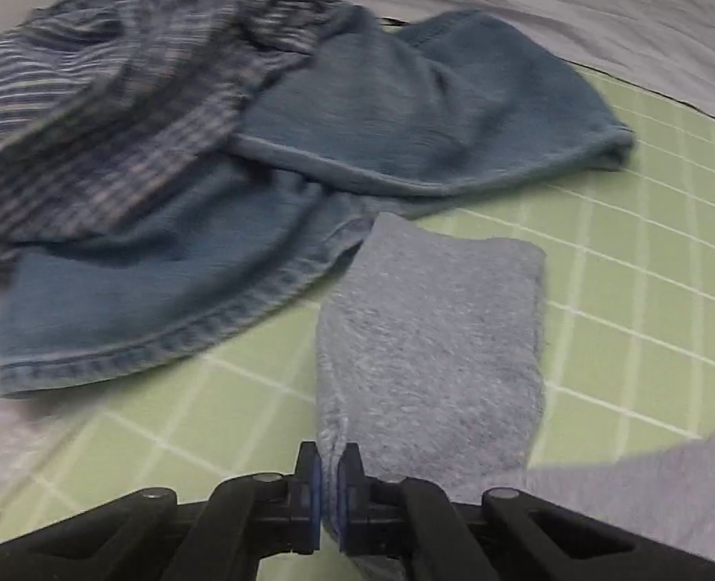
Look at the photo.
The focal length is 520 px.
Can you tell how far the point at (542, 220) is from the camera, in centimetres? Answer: 28.8
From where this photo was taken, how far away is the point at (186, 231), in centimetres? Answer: 26.9
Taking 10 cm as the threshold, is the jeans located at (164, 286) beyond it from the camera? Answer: Yep
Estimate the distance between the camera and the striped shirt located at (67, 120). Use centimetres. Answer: 23.6
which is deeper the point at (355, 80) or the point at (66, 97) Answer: point at (355, 80)
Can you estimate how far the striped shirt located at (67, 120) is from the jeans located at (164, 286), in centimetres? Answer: 11.3
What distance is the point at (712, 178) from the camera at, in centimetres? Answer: 32.2
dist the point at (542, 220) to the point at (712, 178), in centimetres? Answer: 17.2
